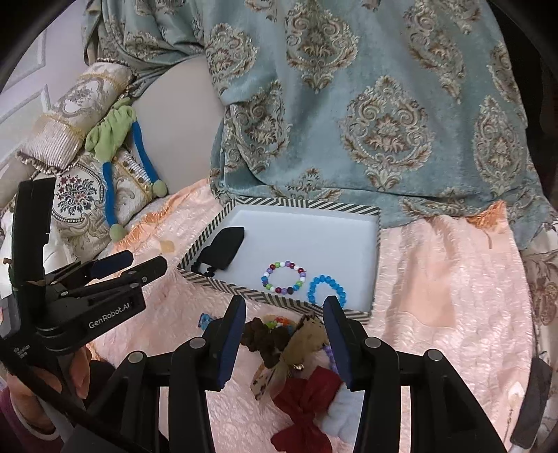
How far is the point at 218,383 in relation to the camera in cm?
6.2

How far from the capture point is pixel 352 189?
1.482 feet

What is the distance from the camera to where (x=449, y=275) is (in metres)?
0.271

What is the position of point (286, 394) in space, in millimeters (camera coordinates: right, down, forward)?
(5, 151, 181)

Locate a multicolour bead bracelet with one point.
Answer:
(284, 277)

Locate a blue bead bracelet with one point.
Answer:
(326,289)

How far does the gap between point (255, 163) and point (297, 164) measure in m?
0.110

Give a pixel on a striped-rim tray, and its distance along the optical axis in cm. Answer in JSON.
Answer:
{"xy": [251, 293], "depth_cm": 30.3}

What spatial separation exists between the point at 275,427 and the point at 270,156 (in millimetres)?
557

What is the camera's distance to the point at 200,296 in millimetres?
342

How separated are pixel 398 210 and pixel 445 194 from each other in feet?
0.424

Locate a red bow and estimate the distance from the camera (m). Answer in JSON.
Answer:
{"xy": [307, 411], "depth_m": 0.172}

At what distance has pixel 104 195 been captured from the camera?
575mm

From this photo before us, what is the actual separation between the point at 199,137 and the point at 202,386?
728mm

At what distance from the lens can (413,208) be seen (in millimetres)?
381

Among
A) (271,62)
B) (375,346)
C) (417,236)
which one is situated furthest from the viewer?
(271,62)

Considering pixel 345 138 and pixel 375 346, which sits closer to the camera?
pixel 375 346

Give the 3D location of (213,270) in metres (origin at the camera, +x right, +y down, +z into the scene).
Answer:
(-0.121, 0.042, 0.372)

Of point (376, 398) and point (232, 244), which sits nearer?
point (376, 398)

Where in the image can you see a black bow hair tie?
(225,252)

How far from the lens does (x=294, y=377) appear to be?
0.670ft

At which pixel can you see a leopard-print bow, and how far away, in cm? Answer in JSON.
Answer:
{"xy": [307, 340], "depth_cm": 19.9}

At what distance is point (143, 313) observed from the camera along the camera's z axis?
311mm
